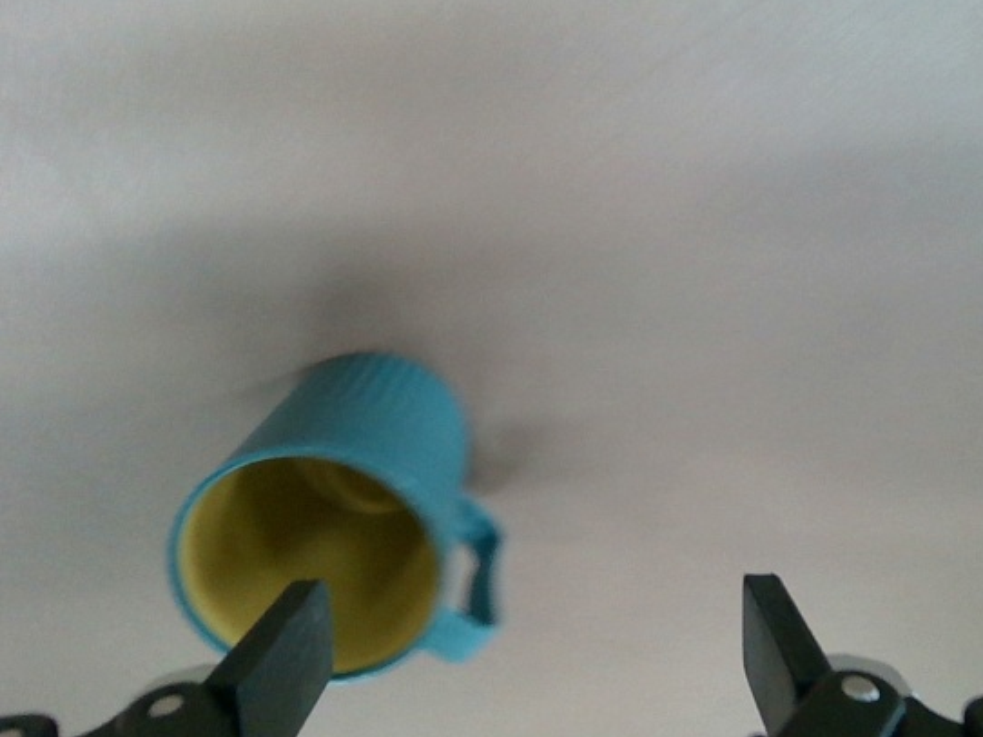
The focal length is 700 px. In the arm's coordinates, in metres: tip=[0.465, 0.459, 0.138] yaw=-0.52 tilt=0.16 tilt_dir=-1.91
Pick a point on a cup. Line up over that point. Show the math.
Cup: at (345, 494)
Where the gripper would land: (546, 381)
Error right in the picture ~ -0.087 m
Error up in the picture ~ -0.045 m
Picture right, in the arm's axes = (cos(yaw), sin(yaw)) = (cos(-0.52), sin(-0.52)) = (0.868, -0.497)
Picture up, in the arm's axes = (-sin(yaw), cos(yaw)) = (0.497, 0.868)
Move = error right * picture right + error up * picture up = -0.087 * (0.868, -0.497) + (-0.045) * (0.497, 0.868) = (-0.098, 0.004) m
New position = tip + move = (0.465, 0.459) + (-0.098, 0.004) = (0.367, 0.463) m
Distance to move = sqrt((-0.098)**2 + 0.004**2) = 0.098 m
Lined up already (within 0.02 m)? 0.098 >= 0.02, so no
